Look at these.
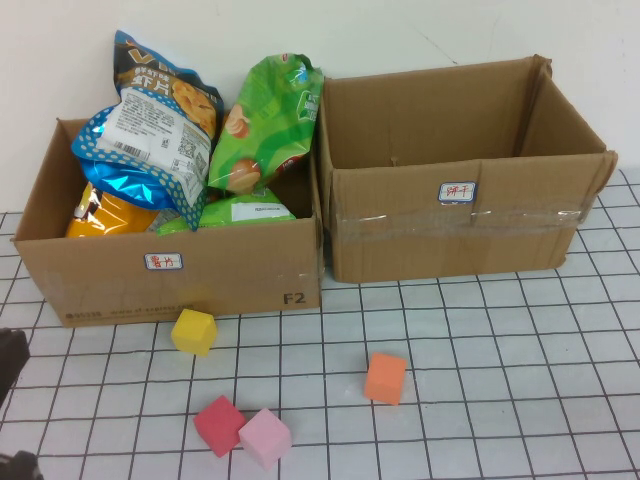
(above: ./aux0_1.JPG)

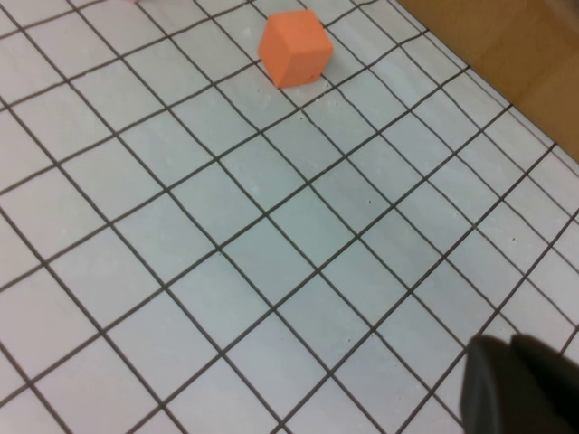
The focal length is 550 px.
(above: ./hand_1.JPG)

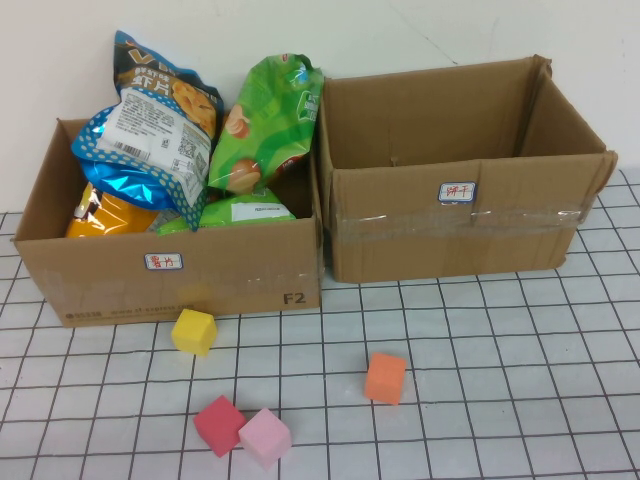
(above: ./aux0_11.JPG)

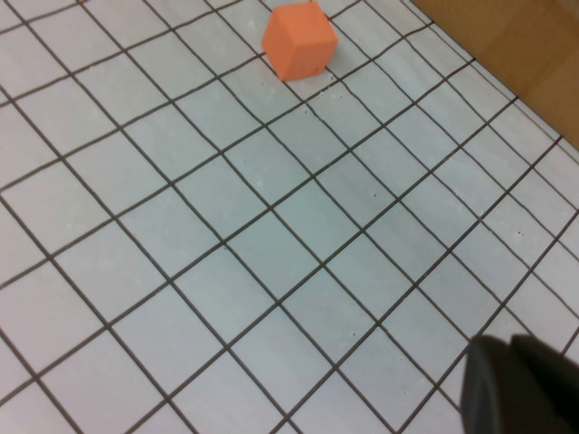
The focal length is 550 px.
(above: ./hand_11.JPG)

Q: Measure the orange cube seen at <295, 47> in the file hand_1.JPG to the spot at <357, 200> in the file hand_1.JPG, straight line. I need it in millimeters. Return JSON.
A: {"answer_mm": 110}
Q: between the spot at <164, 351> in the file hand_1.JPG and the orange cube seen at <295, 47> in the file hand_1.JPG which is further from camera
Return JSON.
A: {"answer": "orange cube seen at <295, 47> in the file hand_1.JPG"}
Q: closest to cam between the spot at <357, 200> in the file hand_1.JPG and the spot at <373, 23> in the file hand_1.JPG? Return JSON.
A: {"answer": "spot at <357, 200> in the file hand_1.JPG"}
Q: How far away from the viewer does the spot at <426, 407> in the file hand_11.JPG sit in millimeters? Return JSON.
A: {"answer_mm": 316}
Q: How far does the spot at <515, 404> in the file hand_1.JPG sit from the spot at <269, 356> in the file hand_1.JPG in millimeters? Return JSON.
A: {"answer_mm": 227}
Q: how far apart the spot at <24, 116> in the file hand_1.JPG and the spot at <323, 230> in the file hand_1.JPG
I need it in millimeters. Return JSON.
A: {"answer_mm": 191}
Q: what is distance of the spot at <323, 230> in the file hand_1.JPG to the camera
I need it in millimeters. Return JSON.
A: {"answer_mm": 353}
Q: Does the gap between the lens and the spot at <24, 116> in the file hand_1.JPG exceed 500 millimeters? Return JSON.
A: {"answer": false}
